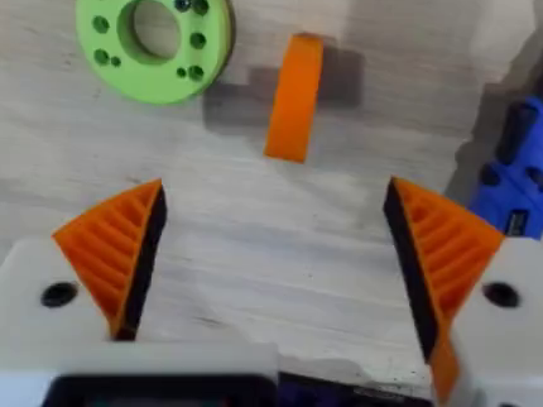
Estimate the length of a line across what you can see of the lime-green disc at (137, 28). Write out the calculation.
Actual span ≈ 9.0 cm
Edges: (77, 28), (231, 28)
Span in pixels = 231 - 77 = 154 px
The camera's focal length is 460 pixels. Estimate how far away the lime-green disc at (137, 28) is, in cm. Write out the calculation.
Depth = focal length × actual span / span in pixels = 460 × 9.0 / 154 = 26.9 cm
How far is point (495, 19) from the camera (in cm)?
25.8
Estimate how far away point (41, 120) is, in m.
0.322
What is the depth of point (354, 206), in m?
0.323
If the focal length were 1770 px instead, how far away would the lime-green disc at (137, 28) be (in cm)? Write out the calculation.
Depth = focal length × actual span / span in pixels = 1770 × 9.0 / 154 = 103.4 cm
